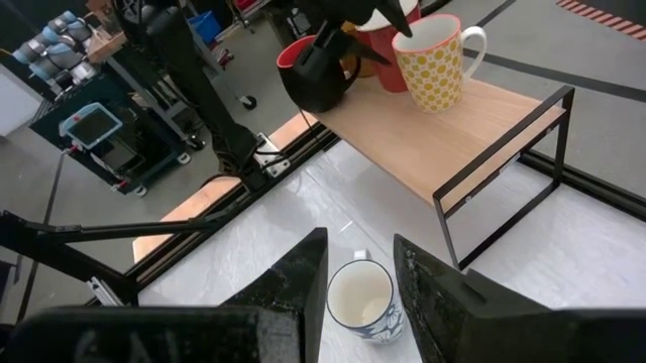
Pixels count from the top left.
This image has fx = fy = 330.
Assuming the camera doesn't move, which way should the yellow spotted mug near x=427, y=51 be pushed sideways so it sits in the horizontal centre of the image? Answer: Left.
Seen in this image, does the blue-and-white floral mug near x=364, y=301 lie right or left of the gripper? Answer: Right.
If the camera-carrying gripper advances 4 inches, do the fingertips travel past the point even with the blue-and-white floral mug near x=364, y=301? (Y/N) Answer: N.
As seen in the frame, should the blue-and-white floral mug near x=364, y=301 be carried up or down to reach the yellow spotted mug near x=427, y=51? Answer: Up.
